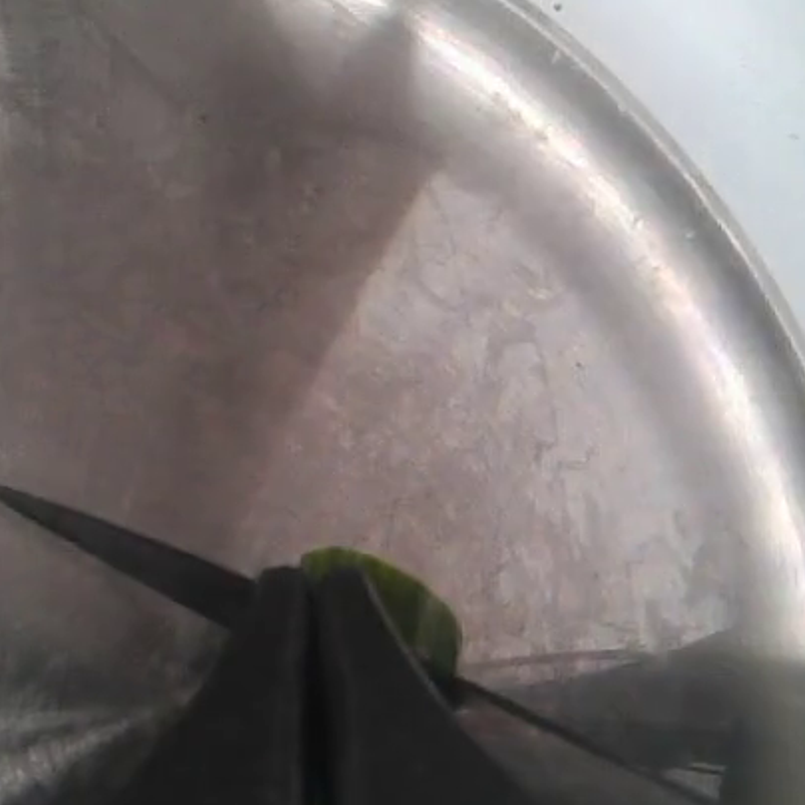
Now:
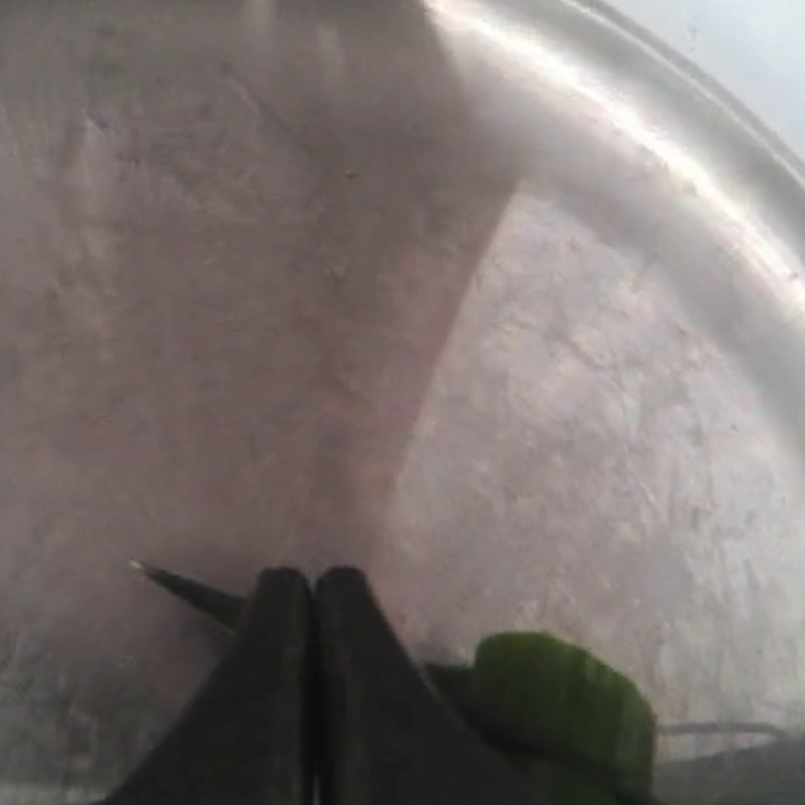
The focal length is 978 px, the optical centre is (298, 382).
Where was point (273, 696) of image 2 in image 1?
on the gripper
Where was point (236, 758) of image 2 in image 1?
on the gripper
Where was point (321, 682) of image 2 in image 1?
on the gripper
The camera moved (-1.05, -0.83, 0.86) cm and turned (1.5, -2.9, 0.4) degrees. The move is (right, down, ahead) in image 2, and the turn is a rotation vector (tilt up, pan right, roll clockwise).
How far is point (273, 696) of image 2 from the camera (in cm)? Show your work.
Same point in image 1: it moves with the camera, so can't triangulate
Estimated depth ≈ 8.7 cm
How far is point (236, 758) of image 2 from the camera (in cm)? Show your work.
Same point in image 1: it moves with the camera, so can't triangulate
Estimated depth ≈ 7.7 cm
